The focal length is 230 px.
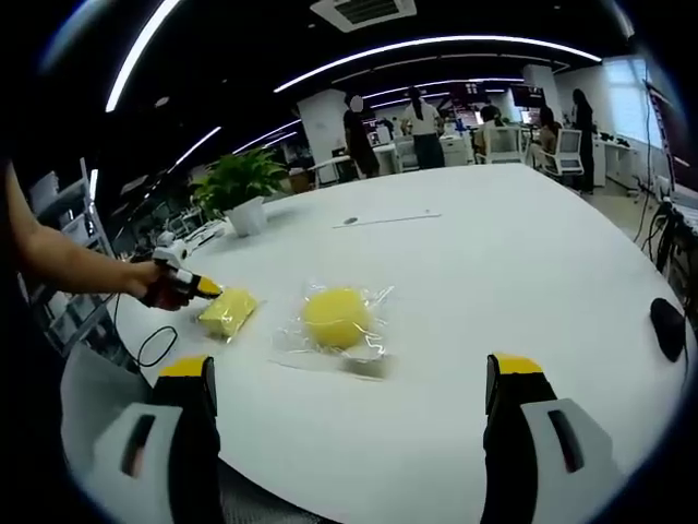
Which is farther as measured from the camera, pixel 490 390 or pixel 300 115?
pixel 300 115

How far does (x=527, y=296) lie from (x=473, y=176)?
2.202 feet

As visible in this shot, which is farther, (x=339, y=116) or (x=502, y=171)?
(x=339, y=116)

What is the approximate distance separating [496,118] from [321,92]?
4.027m

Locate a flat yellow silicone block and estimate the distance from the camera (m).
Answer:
[229, 311], 0.343 m

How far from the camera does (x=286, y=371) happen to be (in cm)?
24.6

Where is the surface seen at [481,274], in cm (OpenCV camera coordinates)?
(18.8, 2.3, 29.4)

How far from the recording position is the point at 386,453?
0.453 ft

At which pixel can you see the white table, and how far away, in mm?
[491, 262], 309 mm

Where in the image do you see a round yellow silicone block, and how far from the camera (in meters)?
(336,316), 0.255 meters

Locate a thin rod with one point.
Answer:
(387, 219)

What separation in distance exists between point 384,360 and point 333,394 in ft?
0.215

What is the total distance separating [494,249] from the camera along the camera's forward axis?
0.335 m

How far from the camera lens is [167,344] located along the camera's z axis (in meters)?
0.343

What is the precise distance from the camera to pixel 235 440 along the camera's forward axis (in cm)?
16.5

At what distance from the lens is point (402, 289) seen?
0.322 metres

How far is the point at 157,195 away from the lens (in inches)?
159.82

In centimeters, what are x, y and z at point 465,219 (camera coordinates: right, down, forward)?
(24.9, -8.5, 45.4)

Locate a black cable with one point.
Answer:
(153,347)

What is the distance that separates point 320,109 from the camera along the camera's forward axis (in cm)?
444.2

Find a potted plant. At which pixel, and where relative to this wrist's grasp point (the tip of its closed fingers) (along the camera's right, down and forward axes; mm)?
[242,183], offset (-403, -326, 607)

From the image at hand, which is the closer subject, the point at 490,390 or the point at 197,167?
the point at 490,390

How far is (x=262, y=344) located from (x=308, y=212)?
2.092 ft
